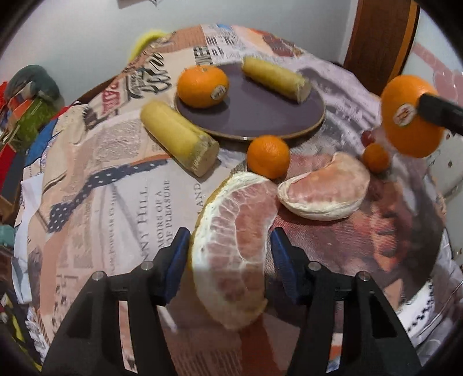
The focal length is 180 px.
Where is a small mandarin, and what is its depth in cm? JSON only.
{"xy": [267, 156], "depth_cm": 13.4}
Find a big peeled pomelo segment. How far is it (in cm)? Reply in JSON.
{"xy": [231, 246], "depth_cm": 10.1}
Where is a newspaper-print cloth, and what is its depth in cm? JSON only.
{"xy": [115, 188], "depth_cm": 14.0}
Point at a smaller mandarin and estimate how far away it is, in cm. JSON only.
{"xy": [376, 157], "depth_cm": 13.9}
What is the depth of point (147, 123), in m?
0.17
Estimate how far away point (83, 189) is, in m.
0.14
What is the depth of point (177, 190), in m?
0.14
